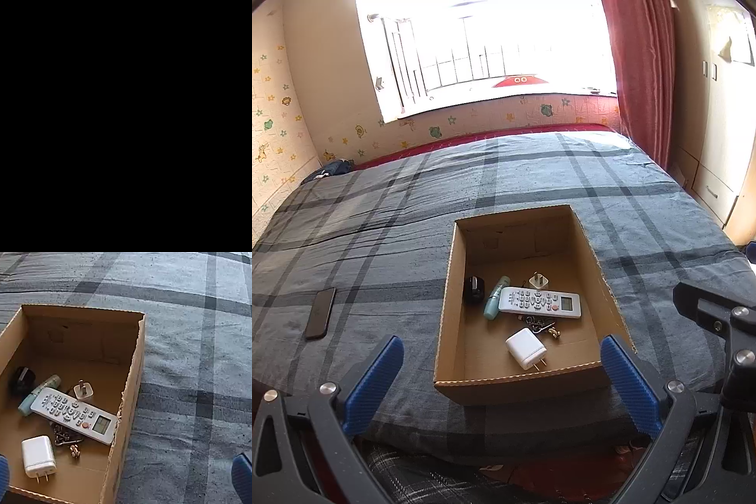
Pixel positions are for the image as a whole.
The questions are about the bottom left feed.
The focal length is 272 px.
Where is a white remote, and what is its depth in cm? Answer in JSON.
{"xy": [74, 414], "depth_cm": 39.1}
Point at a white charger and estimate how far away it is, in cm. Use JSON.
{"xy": [38, 456], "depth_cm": 34.3}
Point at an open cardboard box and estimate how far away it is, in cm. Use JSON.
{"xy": [128, 397], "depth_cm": 32.1}
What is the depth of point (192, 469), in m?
0.35
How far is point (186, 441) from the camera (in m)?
0.38
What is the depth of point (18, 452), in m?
0.38
